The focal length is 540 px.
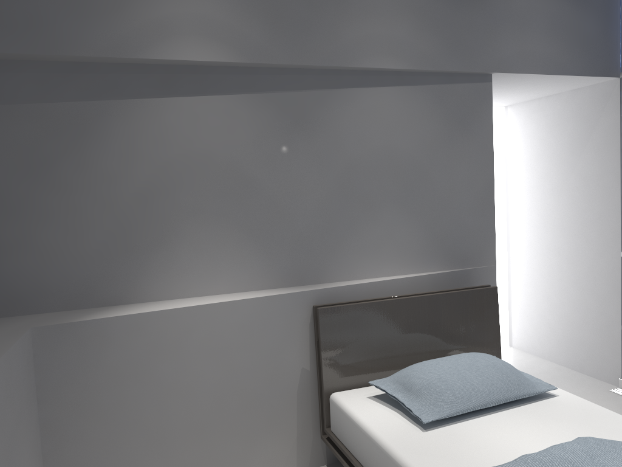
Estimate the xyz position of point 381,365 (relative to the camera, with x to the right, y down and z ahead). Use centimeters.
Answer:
(35, 65, 268)

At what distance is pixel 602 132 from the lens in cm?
353

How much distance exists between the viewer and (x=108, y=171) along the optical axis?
96.1 inches

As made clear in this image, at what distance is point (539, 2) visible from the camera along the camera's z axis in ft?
10.3

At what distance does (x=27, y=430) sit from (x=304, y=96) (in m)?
1.89

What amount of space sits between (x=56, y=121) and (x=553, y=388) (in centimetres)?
248

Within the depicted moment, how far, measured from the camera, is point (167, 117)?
2510 mm

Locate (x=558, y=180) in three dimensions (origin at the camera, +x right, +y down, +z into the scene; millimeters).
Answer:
(1802, -387, 3921)

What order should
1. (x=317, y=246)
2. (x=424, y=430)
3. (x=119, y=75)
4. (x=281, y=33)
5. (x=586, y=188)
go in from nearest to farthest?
(x=424, y=430), (x=119, y=75), (x=281, y=33), (x=317, y=246), (x=586, y=188)

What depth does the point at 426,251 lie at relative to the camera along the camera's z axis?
9.84 feet

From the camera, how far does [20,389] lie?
6.28ft

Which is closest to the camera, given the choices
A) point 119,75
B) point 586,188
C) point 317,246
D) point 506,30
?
point 119,75

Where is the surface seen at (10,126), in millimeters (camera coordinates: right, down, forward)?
(-1288, -459, 2305)

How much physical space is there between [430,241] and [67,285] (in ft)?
6.11

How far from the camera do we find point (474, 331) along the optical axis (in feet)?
9.38

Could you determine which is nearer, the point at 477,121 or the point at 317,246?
the point at 317,246

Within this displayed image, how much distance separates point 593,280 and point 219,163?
8.83 ft

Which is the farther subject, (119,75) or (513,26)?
(513,26)

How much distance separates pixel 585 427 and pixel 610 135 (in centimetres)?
215

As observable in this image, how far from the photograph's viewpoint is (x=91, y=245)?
2436 millimetres

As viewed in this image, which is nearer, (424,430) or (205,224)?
(424,430)

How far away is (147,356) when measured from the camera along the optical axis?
232 cm

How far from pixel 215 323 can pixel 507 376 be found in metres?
1.32
